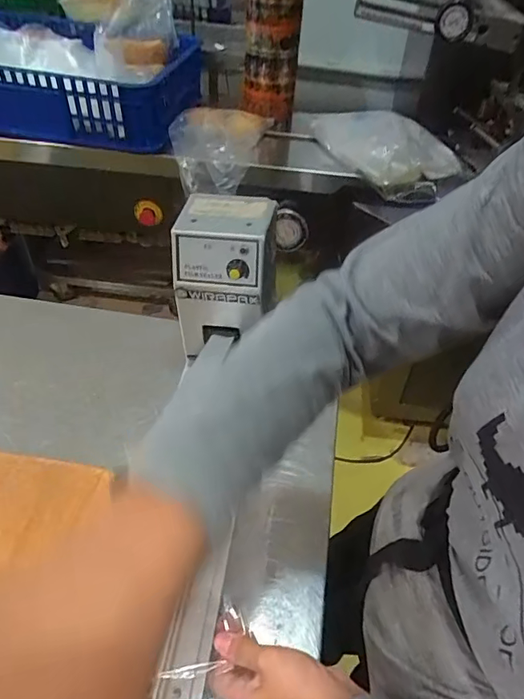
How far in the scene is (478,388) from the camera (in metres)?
0.273

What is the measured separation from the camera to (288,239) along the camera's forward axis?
110.0cm

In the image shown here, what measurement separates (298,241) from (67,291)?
1197 millimetres

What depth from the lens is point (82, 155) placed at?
109.7 cm

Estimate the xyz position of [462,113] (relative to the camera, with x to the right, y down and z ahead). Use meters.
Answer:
(0.473, -0.556, 1.163)

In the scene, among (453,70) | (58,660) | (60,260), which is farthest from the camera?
(60,260)

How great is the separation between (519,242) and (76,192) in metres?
1.220

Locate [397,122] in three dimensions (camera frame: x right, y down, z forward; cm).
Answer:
(30.2, -50.3, 109.7)

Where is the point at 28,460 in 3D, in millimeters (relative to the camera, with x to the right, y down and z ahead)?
(-196, 94, 414)

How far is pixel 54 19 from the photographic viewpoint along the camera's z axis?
121.0 cm

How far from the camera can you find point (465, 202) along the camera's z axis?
270 millimetres

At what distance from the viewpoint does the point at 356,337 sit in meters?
0.299

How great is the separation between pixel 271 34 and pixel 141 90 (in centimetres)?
30.6

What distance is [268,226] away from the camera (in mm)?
542

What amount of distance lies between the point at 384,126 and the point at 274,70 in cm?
27.6

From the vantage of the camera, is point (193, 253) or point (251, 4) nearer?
point (193, 253)

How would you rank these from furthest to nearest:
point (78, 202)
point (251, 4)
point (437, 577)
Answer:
point (78, 202), point (251, 4), point (437, 577)

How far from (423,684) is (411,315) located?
0.264 m

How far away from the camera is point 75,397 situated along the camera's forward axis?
607mm

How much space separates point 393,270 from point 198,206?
340 millimetres

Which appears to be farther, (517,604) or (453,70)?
(453,70)

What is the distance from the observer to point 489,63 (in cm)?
110.0

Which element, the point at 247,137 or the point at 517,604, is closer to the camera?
the point at 517,604
